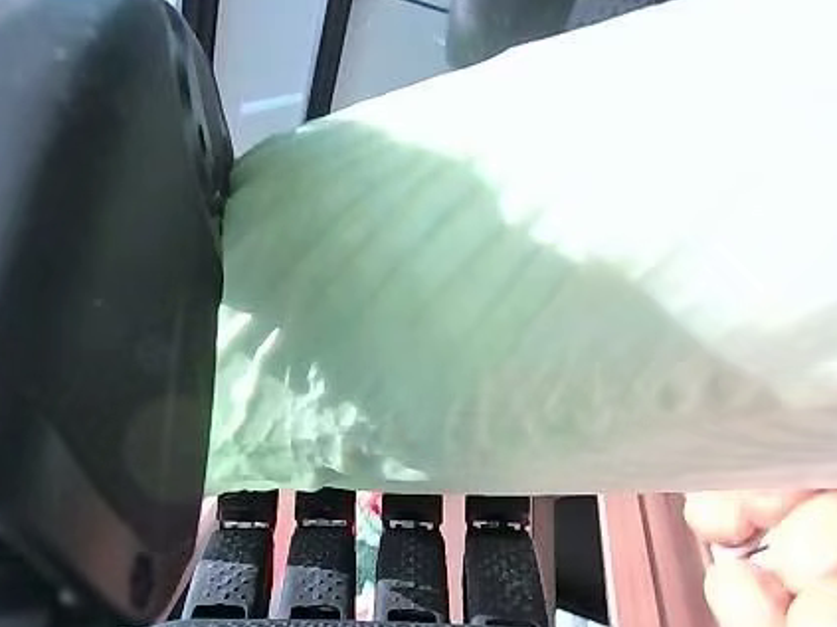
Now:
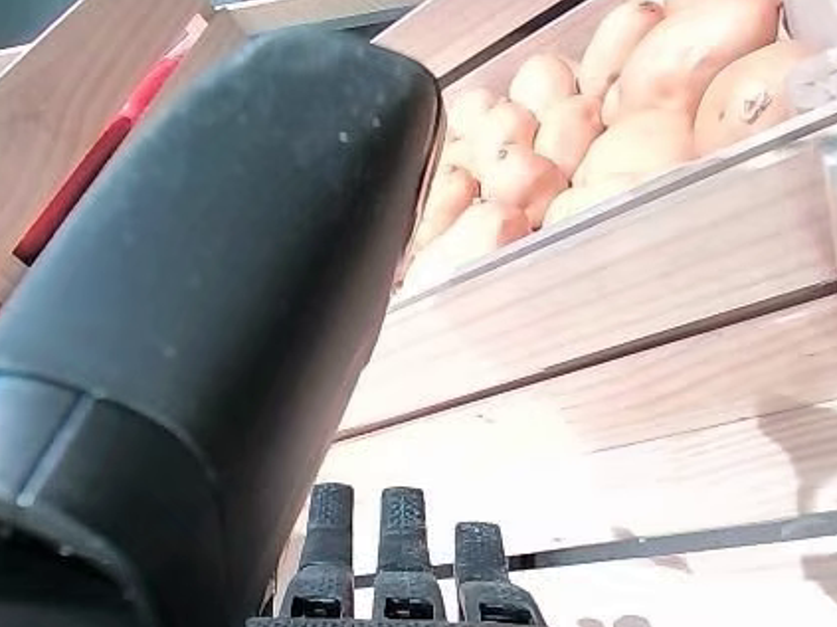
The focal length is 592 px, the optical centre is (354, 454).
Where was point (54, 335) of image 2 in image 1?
moved
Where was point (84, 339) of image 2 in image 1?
moved
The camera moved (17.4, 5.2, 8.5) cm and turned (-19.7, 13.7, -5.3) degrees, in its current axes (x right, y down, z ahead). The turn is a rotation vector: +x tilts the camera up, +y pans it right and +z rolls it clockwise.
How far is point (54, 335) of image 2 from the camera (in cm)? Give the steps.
Same point in image 1: it moved, so can't triangulate
Depth ≈ 5.1 cm
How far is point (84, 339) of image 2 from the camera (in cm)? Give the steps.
Same point in image 1: it moved, so can't triangulate
Depth ≈ 5.2 cm
